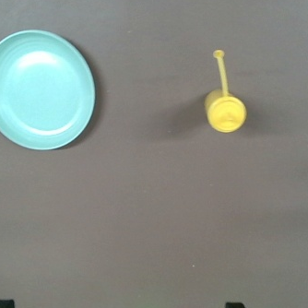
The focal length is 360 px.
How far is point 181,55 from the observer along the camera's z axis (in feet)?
1.96

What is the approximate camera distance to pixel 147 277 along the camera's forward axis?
0.70 m

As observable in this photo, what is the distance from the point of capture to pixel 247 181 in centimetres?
63.7

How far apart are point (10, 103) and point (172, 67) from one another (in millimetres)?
294

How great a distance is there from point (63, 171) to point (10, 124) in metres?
0.12

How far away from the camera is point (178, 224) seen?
671mm

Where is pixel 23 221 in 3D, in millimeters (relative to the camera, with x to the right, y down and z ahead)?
(-262, 136, 701)

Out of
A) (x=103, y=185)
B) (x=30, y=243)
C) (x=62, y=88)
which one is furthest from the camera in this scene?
(x=30, y=243)

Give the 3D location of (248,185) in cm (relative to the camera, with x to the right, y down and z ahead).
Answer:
(16.9, 5.6, 63.9)

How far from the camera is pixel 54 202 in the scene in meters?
0.68

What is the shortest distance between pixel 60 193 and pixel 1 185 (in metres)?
0.12

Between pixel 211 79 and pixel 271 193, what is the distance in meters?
0.23

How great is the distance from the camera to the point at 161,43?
59.6 centimetres

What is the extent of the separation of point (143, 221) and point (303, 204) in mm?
294

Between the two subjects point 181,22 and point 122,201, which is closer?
point 181,22

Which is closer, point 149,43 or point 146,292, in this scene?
point 149,43

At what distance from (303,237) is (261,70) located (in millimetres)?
313

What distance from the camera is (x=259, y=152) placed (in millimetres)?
623

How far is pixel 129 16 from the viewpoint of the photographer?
0.59m

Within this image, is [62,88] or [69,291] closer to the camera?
[62,88]

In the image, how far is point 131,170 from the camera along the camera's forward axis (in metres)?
0.65

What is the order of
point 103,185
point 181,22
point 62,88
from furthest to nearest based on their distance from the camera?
point 103,185
point 62,88
point 181,22

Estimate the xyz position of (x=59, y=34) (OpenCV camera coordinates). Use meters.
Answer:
(-0.159, -0.200, 0.610)
